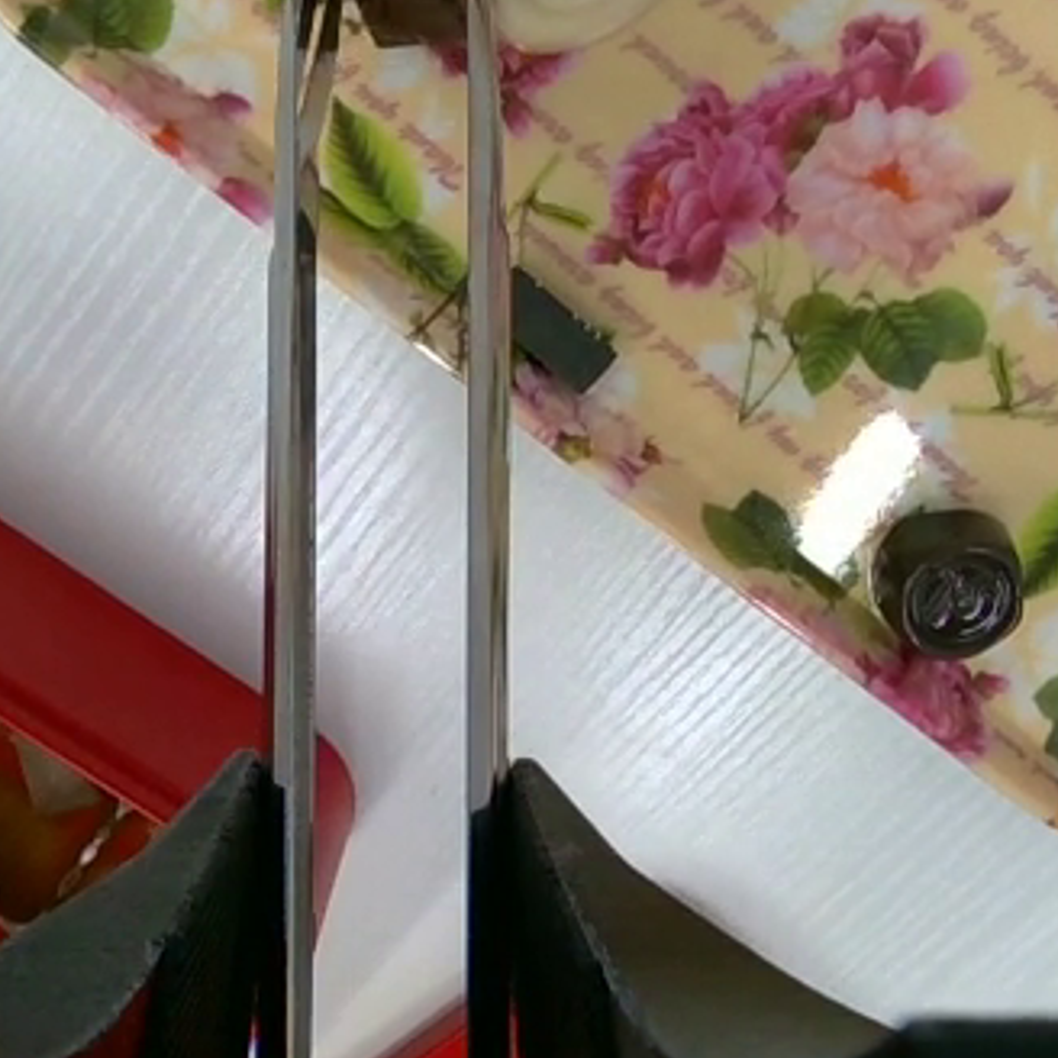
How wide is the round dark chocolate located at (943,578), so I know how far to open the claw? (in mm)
My estimate is 27 mm.

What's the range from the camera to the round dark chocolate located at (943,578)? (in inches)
I'd estimate 9.4 in.

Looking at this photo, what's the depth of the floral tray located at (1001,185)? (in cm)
It's 22.5 cm away.

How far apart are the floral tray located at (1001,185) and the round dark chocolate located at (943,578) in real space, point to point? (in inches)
Roughly 2.8 in.

